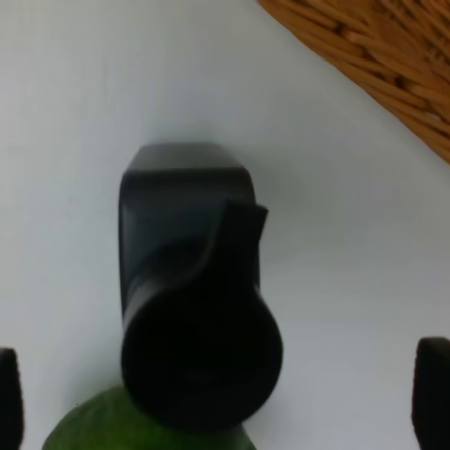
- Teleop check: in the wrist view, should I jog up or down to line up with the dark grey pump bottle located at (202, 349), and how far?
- 2 mm up.
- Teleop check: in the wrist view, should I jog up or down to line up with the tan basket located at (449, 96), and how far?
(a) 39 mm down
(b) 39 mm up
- (b)
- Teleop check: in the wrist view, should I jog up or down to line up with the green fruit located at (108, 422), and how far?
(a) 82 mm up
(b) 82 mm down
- (b)
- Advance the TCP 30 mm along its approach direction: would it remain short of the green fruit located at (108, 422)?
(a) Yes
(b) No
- (a)
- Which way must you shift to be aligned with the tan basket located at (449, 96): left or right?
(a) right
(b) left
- (a)
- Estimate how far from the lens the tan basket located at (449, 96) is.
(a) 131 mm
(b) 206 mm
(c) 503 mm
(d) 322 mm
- (b)
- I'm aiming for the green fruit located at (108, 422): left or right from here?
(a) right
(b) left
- (b)
